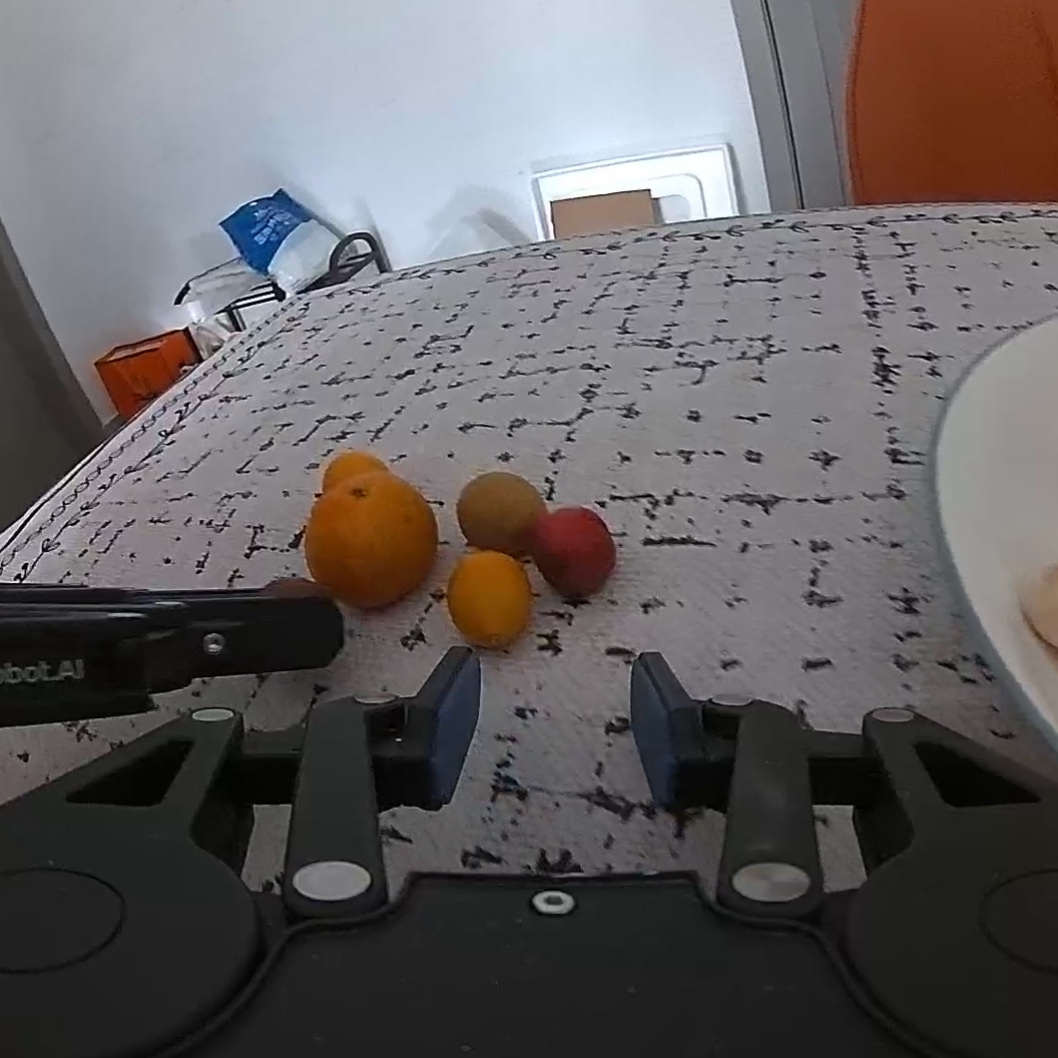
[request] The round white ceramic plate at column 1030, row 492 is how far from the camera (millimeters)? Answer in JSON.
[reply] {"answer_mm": 160}
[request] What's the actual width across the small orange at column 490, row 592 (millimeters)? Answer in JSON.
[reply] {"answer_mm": 22}
